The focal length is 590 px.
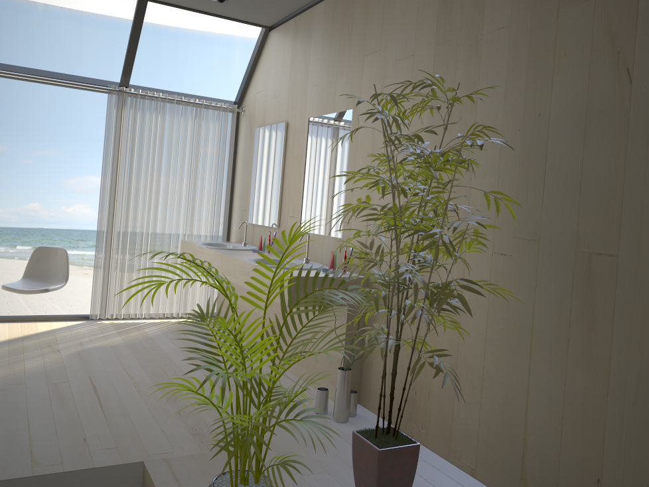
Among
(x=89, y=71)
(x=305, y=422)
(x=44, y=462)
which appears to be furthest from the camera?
(x=89, y=71)

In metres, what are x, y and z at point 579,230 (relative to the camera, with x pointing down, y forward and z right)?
(-0.05, 2.28, 0.99)

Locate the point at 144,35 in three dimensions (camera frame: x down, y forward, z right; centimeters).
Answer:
(-532, 1475, -460)

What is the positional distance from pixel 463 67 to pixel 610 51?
0.84m

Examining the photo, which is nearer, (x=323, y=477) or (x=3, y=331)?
(x=323, y=477)

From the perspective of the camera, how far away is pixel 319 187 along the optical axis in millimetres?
4230

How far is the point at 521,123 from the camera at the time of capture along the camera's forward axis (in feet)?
8.38

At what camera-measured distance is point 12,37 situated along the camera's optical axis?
13646 mm

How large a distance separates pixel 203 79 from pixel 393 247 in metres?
13.1

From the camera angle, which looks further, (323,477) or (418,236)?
(323,477)

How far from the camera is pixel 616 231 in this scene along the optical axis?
2.14 meters

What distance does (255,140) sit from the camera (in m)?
5.32

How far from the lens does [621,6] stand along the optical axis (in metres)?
2.14

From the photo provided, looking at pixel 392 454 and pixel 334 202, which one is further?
pixel 334 202

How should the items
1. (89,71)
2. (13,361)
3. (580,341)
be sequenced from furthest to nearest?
(89,71), (13,361), (580,341)

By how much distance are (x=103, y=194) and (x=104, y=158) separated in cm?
32

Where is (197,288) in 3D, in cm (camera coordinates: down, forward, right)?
(43, 570, -122)

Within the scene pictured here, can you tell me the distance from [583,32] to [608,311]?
1.09m

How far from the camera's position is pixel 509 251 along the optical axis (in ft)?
8.54

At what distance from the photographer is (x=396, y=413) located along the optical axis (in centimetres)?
331

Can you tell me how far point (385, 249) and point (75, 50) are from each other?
13.5 metres

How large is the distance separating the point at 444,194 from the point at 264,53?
2969mm

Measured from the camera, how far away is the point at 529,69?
252 cm
